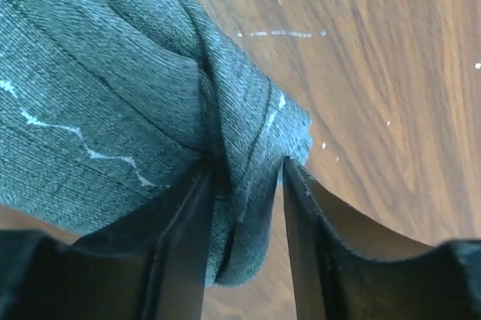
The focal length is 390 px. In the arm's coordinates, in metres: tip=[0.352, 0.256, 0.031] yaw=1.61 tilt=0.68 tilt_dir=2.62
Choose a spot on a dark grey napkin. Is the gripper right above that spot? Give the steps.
Dark grey napkin: pixel (81, 79)
Going straight down, the gripper lands at: (246, 166)
Offset right in the picture ≈ -0.054 m
Offset up in the picture ≈ 0.039 m
Picture right, in the arm's axes = (cos(yaw), sin(yaw)) = (cos(1.61), sin(1.61)) = (-0.039, 0.999)
Picture up, in the arm's axes = (-sin(yaw), cos(yaw)) = (-0.999, -0.039)
Move = offset right × picture right + offset up × picture up = -0.054 × (-0.039, 0.999) + 0.039 × (-0.999, -0.039) = (-0.037, -0.055) m
Goal = tip + move = (0.352, 0.256) + (-0.037, -0.055) = (0.315, 0.201) m
Length of the move = √((-0.037)² + (-0.055)²) = 0.066 m
Lined up (within 0.02 m)? 0.066 ≥ 0.02, so no
